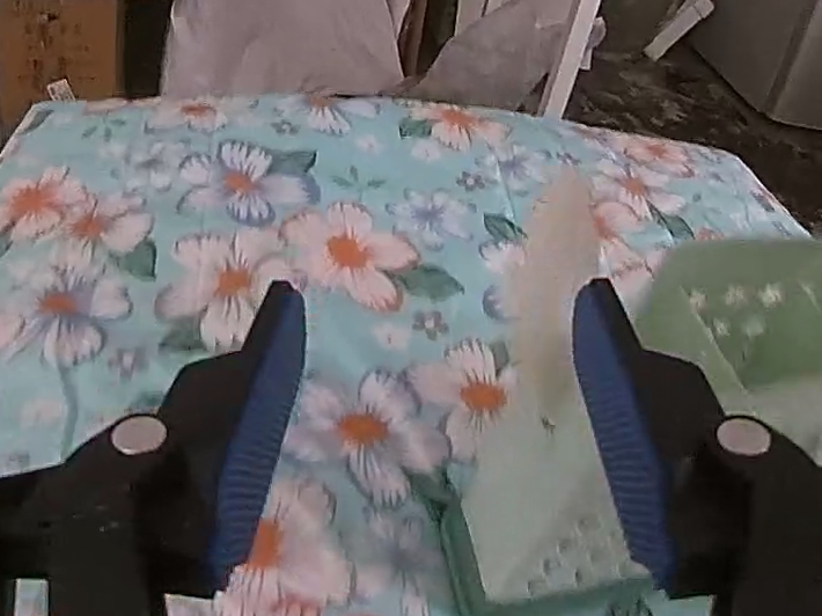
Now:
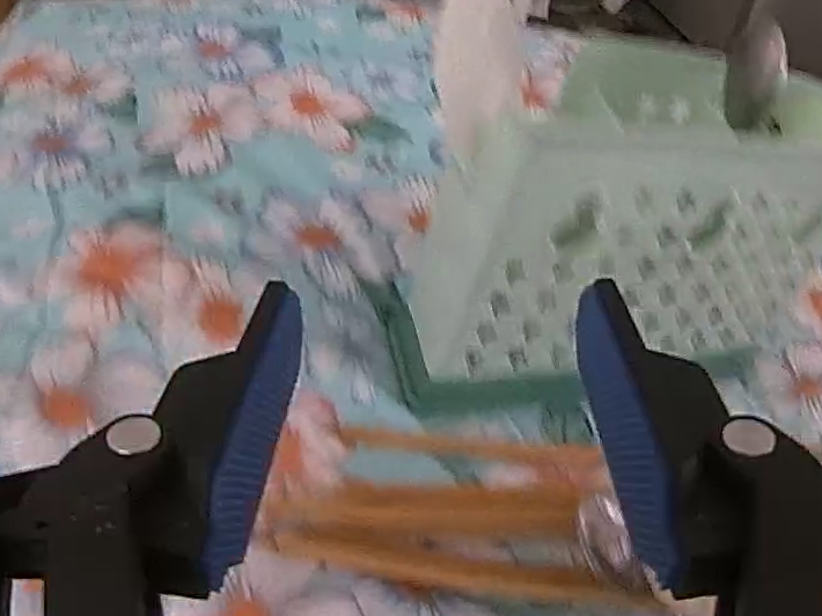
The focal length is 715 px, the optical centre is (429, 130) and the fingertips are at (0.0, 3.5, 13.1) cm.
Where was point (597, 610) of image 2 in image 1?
out of view
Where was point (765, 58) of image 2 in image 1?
out of view
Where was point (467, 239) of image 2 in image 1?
[542, 491]
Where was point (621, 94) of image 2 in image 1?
[707, 288]
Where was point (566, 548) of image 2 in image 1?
out of view
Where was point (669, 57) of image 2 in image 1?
[762, 238]
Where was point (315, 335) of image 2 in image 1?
[362, 551]
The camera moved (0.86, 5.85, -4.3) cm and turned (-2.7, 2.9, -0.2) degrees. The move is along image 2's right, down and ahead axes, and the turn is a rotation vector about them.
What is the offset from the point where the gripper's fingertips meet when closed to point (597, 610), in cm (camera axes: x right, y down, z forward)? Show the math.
In image 1: out of view, so can't triangulate
Depth by eye: about 19.9 cm
Right of the camera: about 5.8 cm
Down from the camera: about 16.4 cm
Offset = (right, down, depth) - fingertips = (5.8, 16.4, 19.9) - (0.0, 3.5, 13.1) = (5.8, 12.9, 6.8) cm
Between the fingers? no
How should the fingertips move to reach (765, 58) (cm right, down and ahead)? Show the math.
In image 1: out of view, so can't triangulate
Depth by eye: about 26.6 cm
Right of the camera: about 13.6 cm
Down from the camera: about -2.9 cm
Offset = (right, down, depth) - fingertips = (13.6, -2.9, 26.6) - (0.0, 3.5, 13.1) = (13.6, -6.4, 13.5) cm
Between the fingers? no
